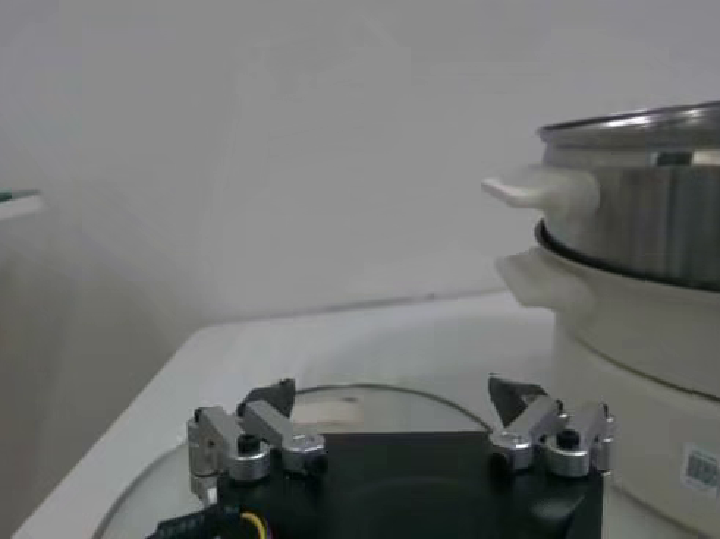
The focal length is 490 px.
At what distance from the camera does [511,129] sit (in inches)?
23.86

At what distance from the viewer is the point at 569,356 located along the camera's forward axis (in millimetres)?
307

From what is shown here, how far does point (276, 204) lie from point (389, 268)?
0.18 meters

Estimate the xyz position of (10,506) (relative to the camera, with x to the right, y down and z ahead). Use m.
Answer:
(-0.615, 0.417, 0.842)

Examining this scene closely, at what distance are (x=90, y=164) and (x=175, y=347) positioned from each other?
284 mm

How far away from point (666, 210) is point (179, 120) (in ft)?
1.90

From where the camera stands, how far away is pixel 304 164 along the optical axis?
2.092 feet

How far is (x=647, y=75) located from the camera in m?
0.58

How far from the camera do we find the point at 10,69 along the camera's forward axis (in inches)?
24.75

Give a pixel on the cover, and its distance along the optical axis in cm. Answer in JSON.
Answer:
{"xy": [379, 403], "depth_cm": 43.1}

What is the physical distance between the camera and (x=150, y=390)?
0.54 m

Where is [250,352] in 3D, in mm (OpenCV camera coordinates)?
(-135, 102, 595)

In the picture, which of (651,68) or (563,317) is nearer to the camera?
(563,317)

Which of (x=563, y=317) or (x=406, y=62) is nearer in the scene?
(x=563, y=317)

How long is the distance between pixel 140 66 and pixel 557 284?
58.3 cm

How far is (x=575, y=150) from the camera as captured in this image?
0.27m

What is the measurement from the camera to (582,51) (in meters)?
0.57
